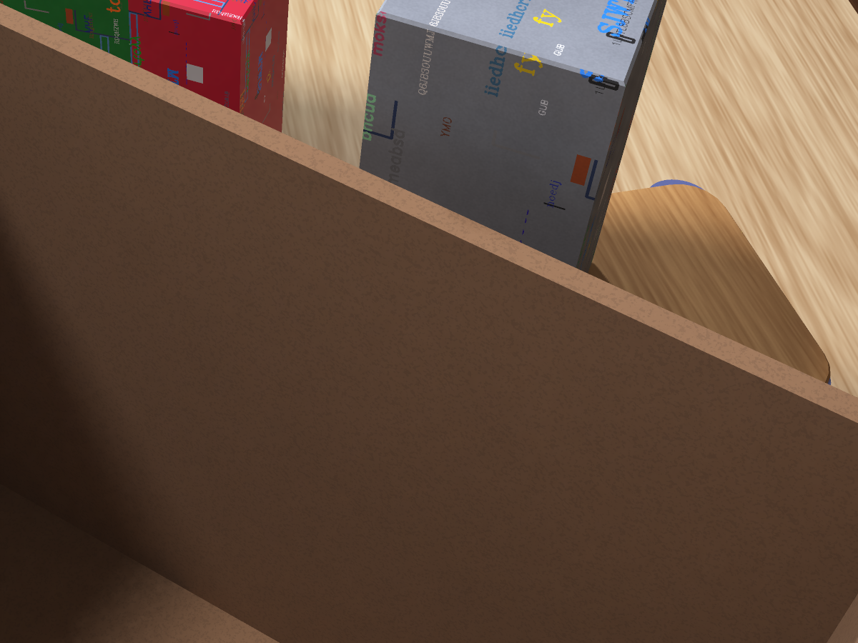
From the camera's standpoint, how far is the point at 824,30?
0.79 metres

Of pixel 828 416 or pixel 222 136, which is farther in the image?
pixel 222 136

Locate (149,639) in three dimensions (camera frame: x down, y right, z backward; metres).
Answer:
(0.109, -0.096, -0.482)

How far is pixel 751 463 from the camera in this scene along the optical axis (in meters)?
0.32

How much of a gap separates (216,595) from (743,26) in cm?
46.8

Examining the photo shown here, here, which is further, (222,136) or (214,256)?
(214,256)

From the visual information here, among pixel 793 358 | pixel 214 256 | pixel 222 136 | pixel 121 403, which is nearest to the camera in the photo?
pixel 222 136

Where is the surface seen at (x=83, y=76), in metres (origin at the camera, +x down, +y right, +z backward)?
(-0.061, -0.086, -0.350)

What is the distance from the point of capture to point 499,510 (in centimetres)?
37.7

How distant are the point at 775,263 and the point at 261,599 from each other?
1.011 ft

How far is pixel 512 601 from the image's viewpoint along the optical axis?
40.1 centimetres

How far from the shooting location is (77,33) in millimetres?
578

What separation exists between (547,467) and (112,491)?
0.19 meters

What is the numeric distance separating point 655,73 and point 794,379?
1.536ft

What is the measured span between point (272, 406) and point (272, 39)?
13.7cm

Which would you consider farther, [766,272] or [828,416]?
[766,272]

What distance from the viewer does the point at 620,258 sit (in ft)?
1.66

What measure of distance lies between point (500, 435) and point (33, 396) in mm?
184

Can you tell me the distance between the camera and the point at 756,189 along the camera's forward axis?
0.69 metres

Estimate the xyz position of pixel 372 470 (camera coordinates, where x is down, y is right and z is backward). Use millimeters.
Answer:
(42, -16, -395)

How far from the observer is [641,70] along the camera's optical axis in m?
0.40

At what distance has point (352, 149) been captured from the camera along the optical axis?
67.5cm

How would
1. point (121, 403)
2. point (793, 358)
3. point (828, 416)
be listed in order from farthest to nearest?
point (793, 358) → point (121, 403) → point (828, 416)
